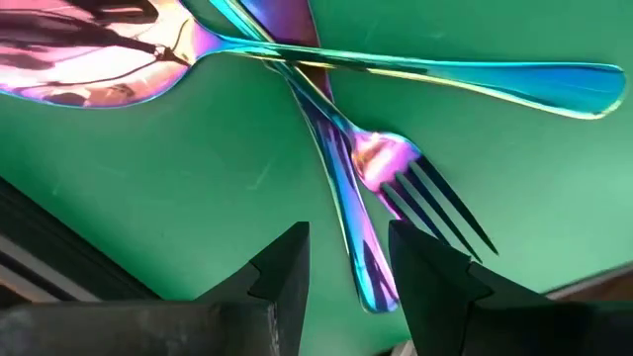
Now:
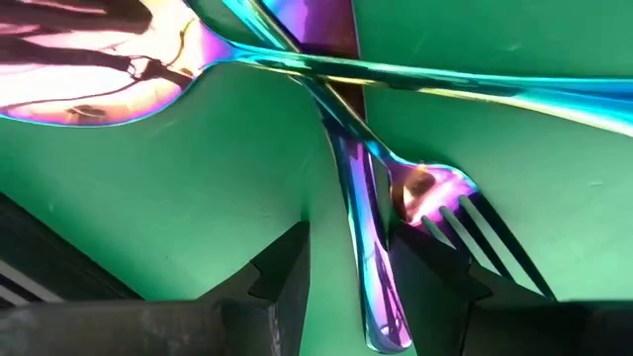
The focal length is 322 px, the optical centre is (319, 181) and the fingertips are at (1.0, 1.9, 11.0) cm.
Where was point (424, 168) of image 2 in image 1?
[379, 138]
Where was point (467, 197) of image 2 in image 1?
[415, 161]
